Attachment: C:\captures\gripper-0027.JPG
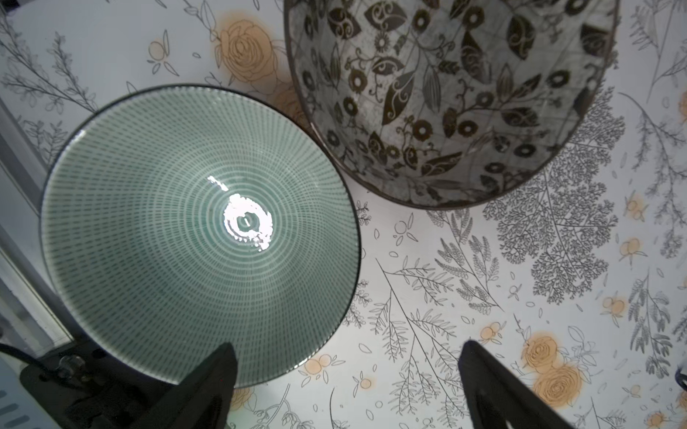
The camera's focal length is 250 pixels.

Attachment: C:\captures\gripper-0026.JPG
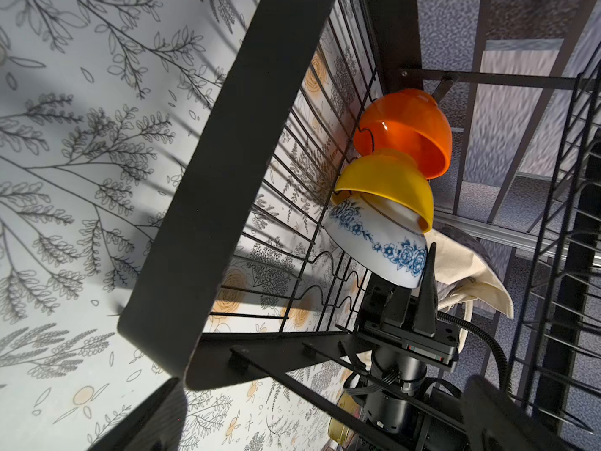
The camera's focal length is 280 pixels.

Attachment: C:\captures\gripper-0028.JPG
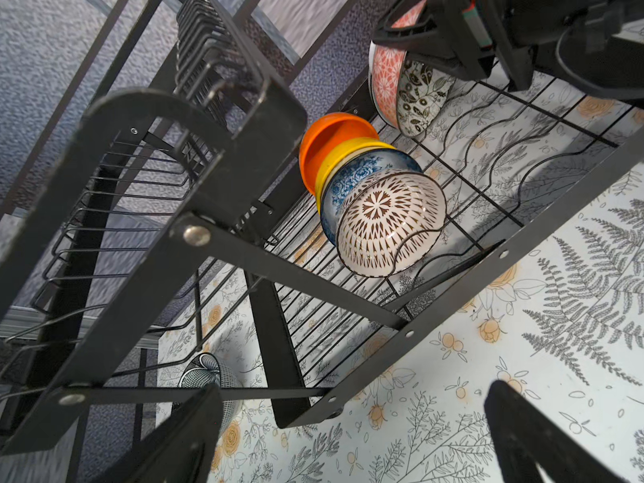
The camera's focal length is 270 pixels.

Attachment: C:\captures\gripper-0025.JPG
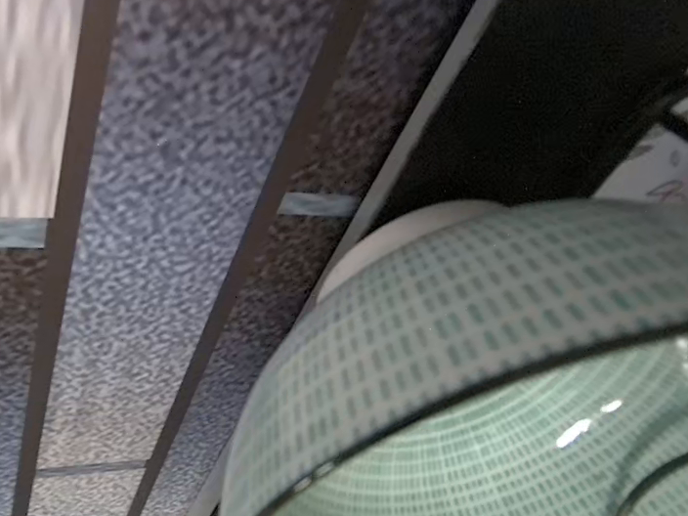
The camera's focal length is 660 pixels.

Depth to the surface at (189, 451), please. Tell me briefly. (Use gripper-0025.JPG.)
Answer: Its depth is about 40.8cm.
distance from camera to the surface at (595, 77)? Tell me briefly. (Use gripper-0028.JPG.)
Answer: 20.9cm from the camera.
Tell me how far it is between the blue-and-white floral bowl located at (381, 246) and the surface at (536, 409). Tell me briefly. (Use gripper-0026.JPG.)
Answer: Roughly 17.0cm in a straight line.
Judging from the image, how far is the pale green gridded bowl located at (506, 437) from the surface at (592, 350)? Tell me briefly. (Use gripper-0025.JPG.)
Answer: Around 9.7cm, point to point.
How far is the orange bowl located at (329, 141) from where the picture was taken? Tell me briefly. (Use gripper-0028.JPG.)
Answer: Estimated at 31.3cm.
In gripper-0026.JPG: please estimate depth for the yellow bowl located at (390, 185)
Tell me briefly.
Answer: 24.9cm, roughly.
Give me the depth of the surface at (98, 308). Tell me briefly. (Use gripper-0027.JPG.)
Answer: 9.9cm or so.
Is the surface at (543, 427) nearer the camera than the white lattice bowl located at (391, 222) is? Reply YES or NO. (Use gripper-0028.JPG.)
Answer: YES
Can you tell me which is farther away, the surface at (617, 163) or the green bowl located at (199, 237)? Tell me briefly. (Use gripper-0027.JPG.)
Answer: I'd go with the surface at (617, 163).
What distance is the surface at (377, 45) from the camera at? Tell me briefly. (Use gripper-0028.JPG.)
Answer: About 19.7cm from the camera.
